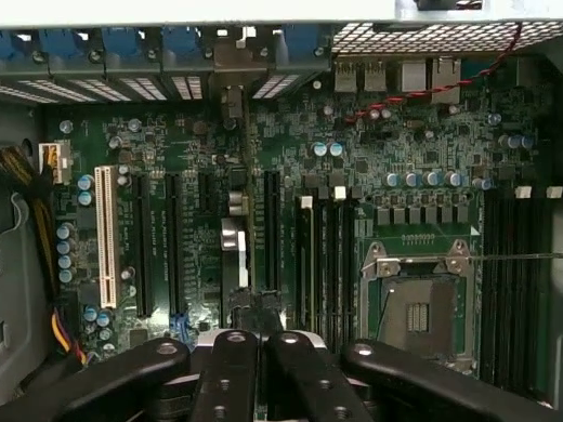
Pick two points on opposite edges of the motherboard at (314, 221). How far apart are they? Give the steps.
True size ≈ 30.3 cm
Endpoints: (57, 227), (532, 217)
Apparent size = √((532 − 57)² + (227 − 217)²) = 475 px
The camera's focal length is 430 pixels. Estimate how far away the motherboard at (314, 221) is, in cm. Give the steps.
Depth = focal length × true size / apparent size = 430 × 30.3 / 475 = 27.4 cm
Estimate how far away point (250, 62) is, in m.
0.156
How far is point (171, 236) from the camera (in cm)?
26.6
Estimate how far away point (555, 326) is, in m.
0.280
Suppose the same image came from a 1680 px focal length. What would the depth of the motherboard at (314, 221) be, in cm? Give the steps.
Depth = focal length × true size / apparent size = 1680 × 30.3 / 475 = 107.2 cm
